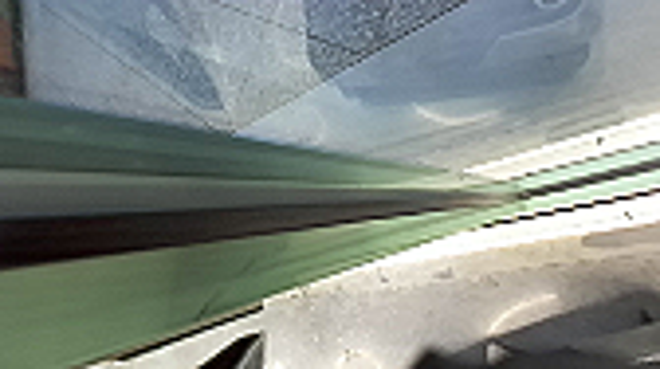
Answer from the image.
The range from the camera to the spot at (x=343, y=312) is 126.6 centimetres.
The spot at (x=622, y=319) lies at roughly 81.2 centimetres from the camera.
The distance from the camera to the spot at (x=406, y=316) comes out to 112.7 centimetres.
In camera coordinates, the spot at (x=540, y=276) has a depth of 91.1 centimetres.
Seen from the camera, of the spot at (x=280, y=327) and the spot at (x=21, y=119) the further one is the spot at (x=280, y=327).
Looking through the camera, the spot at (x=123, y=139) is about 14.0 centimetres away.
